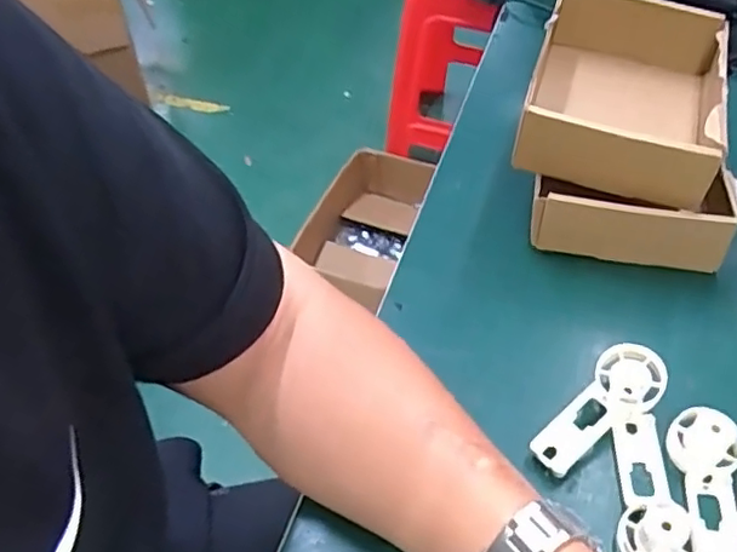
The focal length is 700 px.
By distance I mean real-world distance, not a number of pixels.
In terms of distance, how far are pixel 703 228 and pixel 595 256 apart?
7.5cm

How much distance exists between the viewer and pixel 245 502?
1.966 ft

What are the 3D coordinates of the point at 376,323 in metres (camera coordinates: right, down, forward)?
(0.005, 0.026, 0.378)

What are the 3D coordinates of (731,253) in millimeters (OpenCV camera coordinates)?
(263, -16, 479)

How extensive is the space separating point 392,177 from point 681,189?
1094mm

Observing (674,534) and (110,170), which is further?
(674,534)

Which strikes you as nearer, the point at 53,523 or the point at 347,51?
the point at 53,523

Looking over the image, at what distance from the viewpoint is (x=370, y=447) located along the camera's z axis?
0.331 meters

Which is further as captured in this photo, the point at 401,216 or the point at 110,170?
the point at 401,216

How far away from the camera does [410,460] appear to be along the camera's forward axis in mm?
323

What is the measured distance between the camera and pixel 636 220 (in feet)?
1.443

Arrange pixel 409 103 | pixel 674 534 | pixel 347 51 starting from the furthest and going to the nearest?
pixel 347 51, pixel 409 103, pixel 674 534

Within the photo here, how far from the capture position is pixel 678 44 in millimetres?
524

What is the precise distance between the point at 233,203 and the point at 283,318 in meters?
0.063

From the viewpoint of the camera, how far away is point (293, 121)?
1.885 meters

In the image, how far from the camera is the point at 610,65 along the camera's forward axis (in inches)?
21.22

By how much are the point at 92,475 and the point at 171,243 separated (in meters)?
0.098

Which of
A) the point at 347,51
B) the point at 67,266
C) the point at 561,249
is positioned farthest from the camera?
the point at 347,51

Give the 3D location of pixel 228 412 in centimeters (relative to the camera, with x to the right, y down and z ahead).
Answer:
(-7.5, 7.5, 39.6)

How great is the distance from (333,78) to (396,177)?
0.415 m

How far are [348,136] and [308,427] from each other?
1.408 meters

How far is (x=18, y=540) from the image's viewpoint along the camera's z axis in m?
0.252

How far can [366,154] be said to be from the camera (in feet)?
4.894
